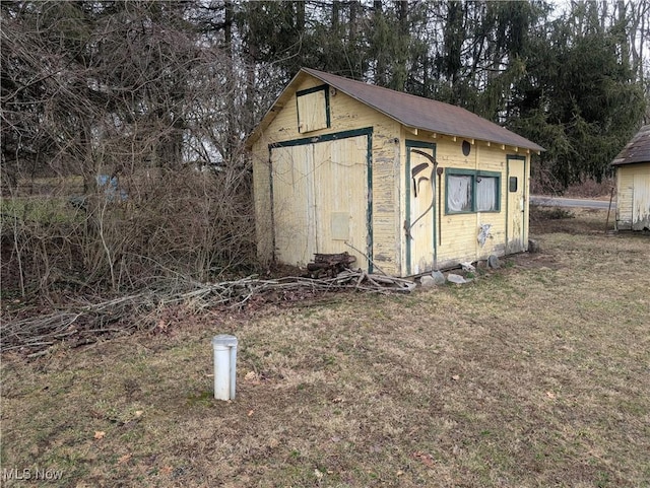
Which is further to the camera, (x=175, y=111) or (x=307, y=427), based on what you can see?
(x=175, y=111)

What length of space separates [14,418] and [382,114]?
5956 mm

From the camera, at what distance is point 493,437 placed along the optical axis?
113 inches

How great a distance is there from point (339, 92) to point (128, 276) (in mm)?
4557

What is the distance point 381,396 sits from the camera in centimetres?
346

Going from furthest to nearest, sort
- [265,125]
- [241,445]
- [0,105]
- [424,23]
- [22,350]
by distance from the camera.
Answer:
[424,23], [265,125], [0,105], [22,350], [241,445]

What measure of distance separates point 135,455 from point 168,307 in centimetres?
295

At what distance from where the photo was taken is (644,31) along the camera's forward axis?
2666cm

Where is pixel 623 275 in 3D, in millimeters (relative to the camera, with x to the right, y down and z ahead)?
(5483, 579, 7984)

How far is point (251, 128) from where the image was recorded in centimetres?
898

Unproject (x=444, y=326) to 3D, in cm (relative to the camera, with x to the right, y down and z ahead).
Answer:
(145, 100, 526)

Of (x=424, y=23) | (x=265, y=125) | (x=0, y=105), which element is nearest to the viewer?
(x=0, y=105)

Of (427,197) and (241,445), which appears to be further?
(427,197)

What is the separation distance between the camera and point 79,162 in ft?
19.1

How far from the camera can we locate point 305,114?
8062 millimetres

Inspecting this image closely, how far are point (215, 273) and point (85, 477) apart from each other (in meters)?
5.24

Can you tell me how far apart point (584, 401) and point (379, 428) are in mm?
1684

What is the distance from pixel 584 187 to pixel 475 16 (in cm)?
1858

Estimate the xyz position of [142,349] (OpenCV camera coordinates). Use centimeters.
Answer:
(-186, 108, 444)

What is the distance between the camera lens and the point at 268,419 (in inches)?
122

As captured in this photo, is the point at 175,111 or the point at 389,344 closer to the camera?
the point at 389,344

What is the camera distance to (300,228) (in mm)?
8469

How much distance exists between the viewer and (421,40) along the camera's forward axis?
14867mm
